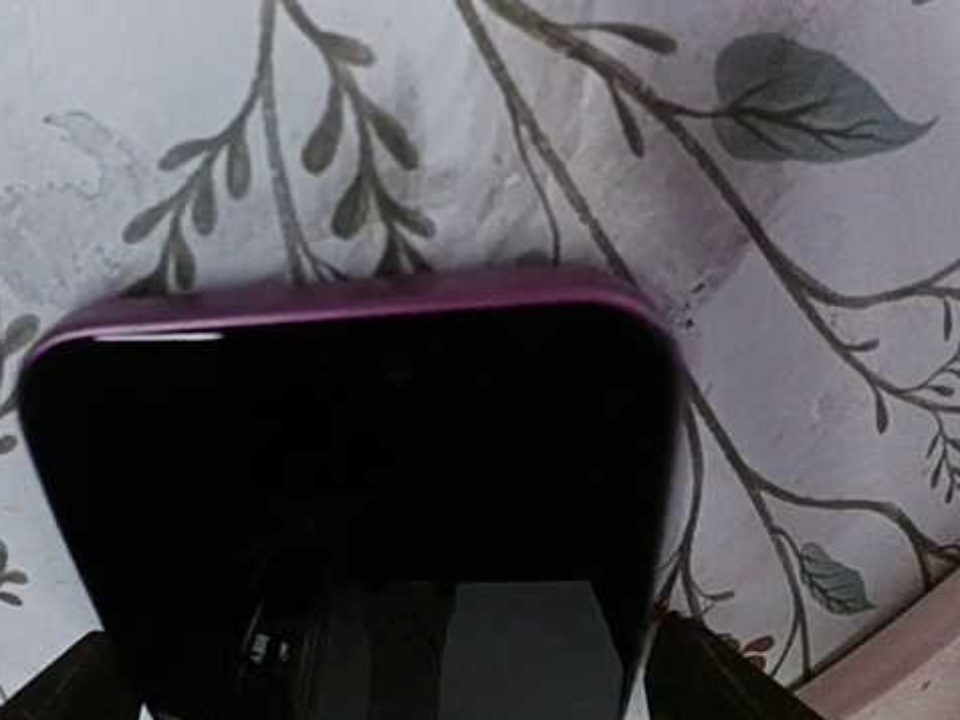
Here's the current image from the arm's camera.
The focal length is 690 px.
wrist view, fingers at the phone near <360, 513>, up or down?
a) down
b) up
b
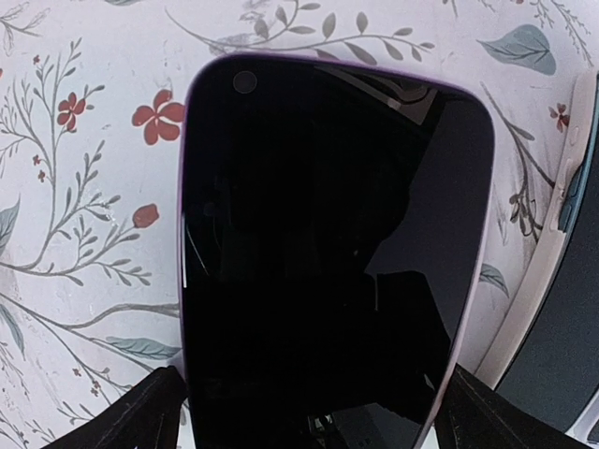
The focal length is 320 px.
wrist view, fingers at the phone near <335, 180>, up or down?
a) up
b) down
a
